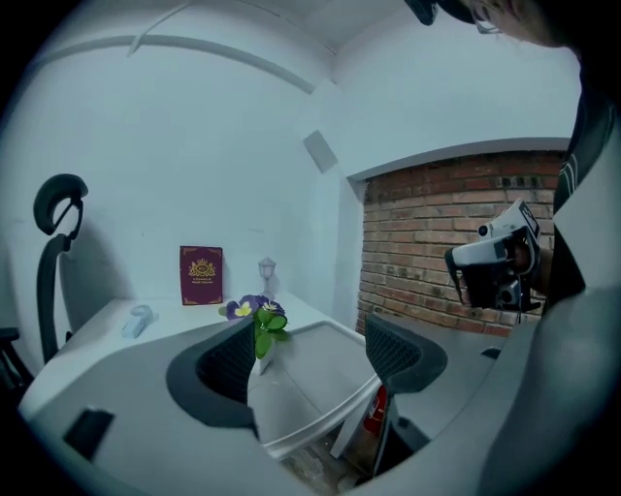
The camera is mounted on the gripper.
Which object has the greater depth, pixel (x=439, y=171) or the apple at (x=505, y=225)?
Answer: This image doesn't seem to have an apple in it.
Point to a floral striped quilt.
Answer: I can't answer that: there isn't a floral striped quilt in the photo.
Give me the direct distance from pixel (x=278, y=241) to pixel (x=296, y=224). A rough figure will do.
Answer: It's about 132 millimetres.
